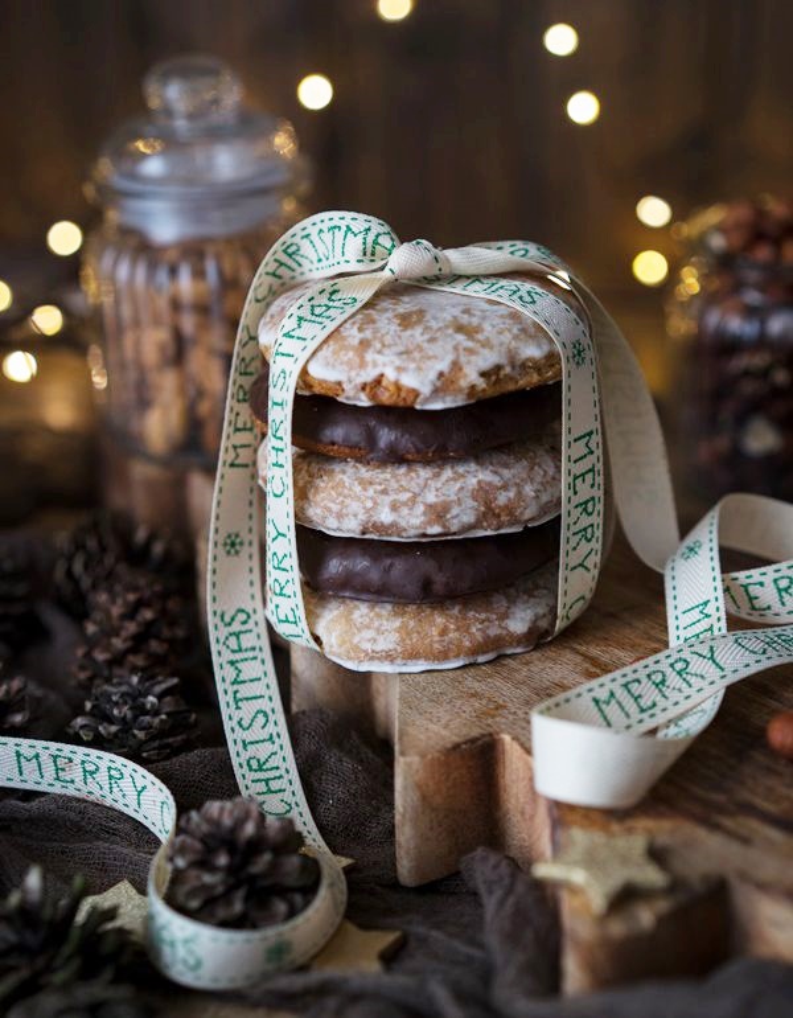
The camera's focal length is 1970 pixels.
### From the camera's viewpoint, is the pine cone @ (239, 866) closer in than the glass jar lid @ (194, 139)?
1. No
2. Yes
2

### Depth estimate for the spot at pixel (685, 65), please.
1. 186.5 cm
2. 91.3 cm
2

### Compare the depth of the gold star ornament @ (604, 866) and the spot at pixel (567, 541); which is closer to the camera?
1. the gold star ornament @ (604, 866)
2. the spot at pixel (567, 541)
1

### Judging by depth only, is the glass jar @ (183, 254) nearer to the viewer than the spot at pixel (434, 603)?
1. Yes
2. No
2

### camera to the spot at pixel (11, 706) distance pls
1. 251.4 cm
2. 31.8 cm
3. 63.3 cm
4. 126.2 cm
3

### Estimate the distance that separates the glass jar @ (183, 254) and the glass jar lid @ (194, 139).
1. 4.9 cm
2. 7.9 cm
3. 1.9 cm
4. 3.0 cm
1

